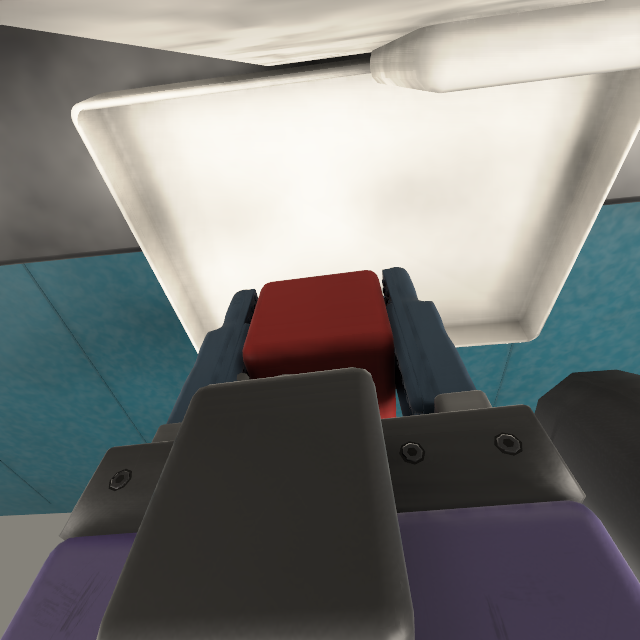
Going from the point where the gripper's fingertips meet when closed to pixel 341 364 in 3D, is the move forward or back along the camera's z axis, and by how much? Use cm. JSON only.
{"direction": "back", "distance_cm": 4.6}

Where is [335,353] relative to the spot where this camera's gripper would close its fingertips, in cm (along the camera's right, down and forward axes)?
(0.4, 1.8, -4.8)

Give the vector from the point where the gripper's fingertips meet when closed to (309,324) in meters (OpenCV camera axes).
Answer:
(-0.005, 0.009, -0.041)

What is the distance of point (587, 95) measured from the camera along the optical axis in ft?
0.72

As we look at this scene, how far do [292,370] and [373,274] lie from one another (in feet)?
0.18

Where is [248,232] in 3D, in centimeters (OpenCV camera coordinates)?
(-6.0, -7.4, 28.5)

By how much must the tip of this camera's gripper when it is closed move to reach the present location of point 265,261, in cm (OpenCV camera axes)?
(-5.0, -4.5, 14.7)

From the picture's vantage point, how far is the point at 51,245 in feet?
0.98

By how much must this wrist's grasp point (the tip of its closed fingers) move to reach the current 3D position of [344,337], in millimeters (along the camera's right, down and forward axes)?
(7, 13, -48)

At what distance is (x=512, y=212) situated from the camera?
0.900 feet

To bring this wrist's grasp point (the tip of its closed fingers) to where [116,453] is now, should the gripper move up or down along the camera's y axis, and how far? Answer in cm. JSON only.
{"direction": "down", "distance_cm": 3.8}

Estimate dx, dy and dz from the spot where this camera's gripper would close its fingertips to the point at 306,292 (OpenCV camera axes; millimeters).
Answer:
(-7, -4, -23)

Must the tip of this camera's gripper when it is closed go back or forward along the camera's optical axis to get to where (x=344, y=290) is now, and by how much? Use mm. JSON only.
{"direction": "back", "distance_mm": 26}

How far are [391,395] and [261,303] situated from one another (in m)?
0.06

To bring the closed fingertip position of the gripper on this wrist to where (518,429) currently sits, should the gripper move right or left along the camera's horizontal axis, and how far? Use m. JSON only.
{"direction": "right", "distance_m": 0.037}

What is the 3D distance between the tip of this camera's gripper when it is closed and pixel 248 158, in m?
0.15

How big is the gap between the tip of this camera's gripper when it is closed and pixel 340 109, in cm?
14.8

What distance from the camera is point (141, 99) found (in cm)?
19.3

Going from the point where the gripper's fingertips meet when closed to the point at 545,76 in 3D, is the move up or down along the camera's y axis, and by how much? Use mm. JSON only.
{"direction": "up", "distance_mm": 59}

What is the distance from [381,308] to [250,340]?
47 mm
